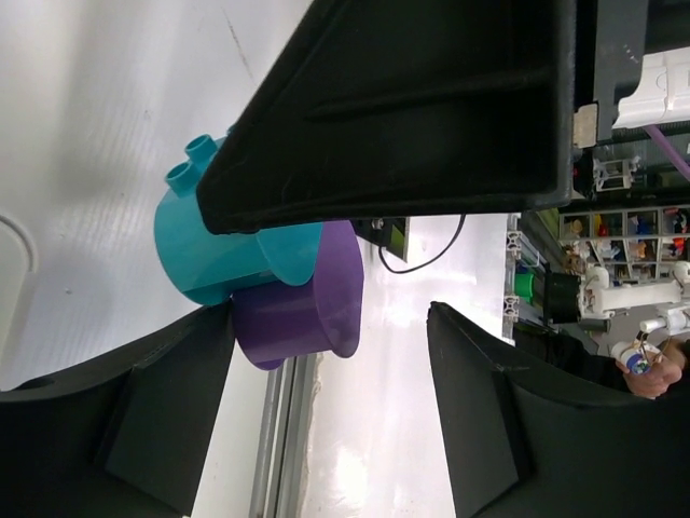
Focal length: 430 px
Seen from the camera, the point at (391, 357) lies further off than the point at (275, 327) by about 29cm.
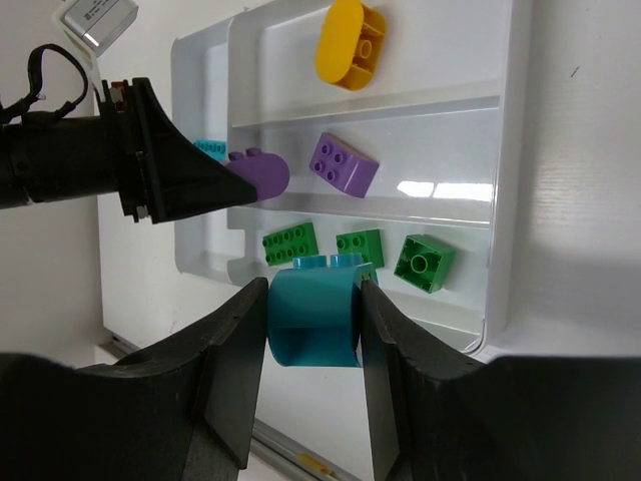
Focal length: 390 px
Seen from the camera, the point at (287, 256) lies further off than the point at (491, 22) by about 12cm.
